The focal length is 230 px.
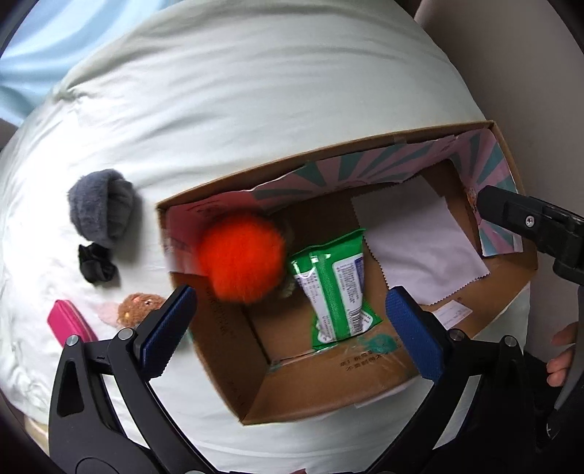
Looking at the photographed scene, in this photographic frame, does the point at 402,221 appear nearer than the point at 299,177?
No

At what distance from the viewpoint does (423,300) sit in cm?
18.6

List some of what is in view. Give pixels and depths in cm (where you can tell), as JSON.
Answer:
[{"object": "black scrunchie", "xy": [96, 263]}, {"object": "brown plush", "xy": [137, 306], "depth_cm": 18.6}, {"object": "green wipes pack", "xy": [334, 288], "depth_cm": 17.7}, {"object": "orange pompom toy", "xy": [241, 257], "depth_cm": 15.3}, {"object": "pink pouch", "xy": [69, 325]}, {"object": "pale cloth", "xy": [416, 241], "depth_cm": 21.0}]

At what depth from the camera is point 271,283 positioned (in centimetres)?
16.2

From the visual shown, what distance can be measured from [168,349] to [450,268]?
0.248m

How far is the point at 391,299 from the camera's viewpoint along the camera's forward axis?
10.5 centimetres

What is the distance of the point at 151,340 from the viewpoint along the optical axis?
6.6cm

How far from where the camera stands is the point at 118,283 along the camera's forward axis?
221mm

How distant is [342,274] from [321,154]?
9.8 cm

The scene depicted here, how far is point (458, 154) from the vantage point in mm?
207

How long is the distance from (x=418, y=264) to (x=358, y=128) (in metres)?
0.169

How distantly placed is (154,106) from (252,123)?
0.162m

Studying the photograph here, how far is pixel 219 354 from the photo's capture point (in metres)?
0.136

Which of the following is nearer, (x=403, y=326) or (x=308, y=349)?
(x=403, y=326)

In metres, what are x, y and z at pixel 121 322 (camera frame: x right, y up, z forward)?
(-0.193, -0.112, 0.181)

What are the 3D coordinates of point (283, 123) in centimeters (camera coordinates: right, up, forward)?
(-1.0, 11.7, 24.3)

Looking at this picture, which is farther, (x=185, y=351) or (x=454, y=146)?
(x=185, y=351)

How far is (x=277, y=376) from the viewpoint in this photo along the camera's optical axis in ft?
0.561
